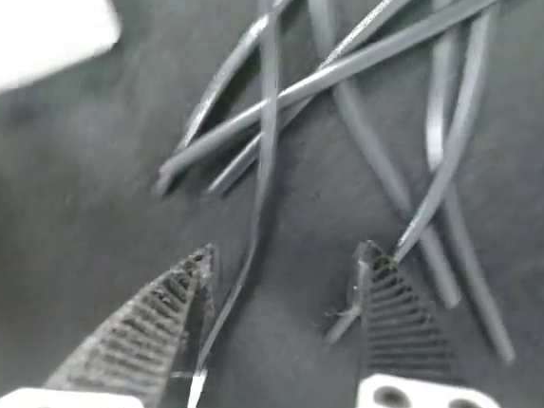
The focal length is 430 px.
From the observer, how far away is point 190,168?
5.14 inches

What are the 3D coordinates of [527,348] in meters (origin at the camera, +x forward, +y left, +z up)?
(0.133, -0.077, -0.043)

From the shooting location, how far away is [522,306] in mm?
130

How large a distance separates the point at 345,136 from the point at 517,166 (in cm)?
4.7

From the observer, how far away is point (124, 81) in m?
0.127

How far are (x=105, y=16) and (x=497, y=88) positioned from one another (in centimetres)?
11.0

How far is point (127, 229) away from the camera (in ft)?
0.449

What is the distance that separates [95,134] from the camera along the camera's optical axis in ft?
0.430

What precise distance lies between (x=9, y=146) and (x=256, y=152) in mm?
80

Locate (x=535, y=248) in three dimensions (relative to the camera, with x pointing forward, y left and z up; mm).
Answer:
(126, -75, -13)

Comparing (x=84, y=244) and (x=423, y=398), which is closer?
(x=423, y=398)

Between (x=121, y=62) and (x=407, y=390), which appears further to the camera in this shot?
(x=121, y=62)

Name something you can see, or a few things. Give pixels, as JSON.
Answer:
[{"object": "cords", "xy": [337, 67]}]

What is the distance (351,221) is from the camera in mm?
129

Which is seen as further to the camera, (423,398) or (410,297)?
(410,297)

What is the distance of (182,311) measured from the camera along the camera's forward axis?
0.320 feet

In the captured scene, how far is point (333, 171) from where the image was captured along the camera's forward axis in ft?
0.415
